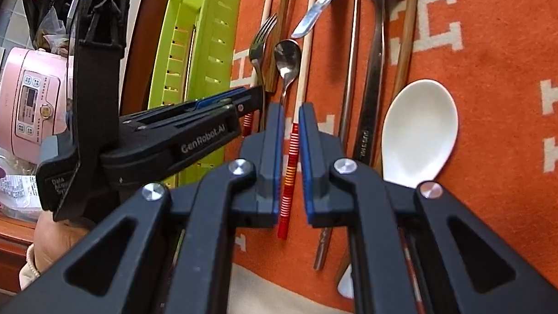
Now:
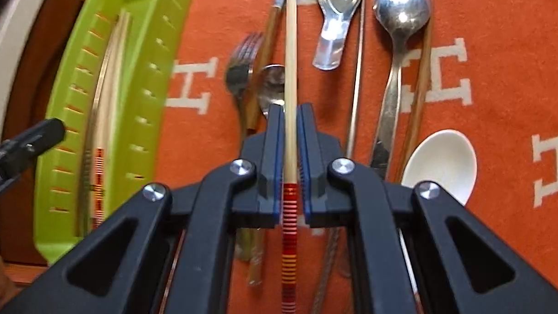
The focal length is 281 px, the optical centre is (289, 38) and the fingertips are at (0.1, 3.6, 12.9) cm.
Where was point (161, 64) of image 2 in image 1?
[221, 56]
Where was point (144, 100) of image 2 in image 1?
[209, 86]
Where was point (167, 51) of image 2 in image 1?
[224, 45]
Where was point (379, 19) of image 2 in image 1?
out of view
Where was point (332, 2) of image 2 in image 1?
out of view
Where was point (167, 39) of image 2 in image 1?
[222, 36]
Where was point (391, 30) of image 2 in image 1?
out of view
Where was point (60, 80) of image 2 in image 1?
[153, 86]
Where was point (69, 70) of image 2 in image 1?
[160, 77]
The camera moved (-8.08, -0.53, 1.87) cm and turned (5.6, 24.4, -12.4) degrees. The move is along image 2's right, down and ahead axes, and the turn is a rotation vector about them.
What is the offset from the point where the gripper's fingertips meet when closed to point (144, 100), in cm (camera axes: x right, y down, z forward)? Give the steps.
Match in image 1: (209, 86)
Lens distortion: too large to triangulate
Depth: about 17.7 cm
Right of the camera: about -10.2 cm
Down from the camera: about 4.4 cm
From the fingertips = (right, down, depth) - fingertips = (-10.2, 4.4, 17.7) - (0.1, 3.6, 12.9) = (-10.3, 0.8, 4.8) cm
If I closed now, would that point be between the fingertips? no
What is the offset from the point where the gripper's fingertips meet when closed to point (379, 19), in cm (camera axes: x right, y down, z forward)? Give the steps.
Match in image 1: out of view, so can't triangulate
Depth: about 17.1 cm
Right of the camera: about 5.7 cm
Down from the camera: about -1.3 cm
From the fingertips = (right, down, depth) - fingertips = (5.7, -1.3, 17.1) - (0.1, 3.6, 12.9) = (5.6, -4.9, 4.2) cm
If I closed now, would that point be between the fingertips? no
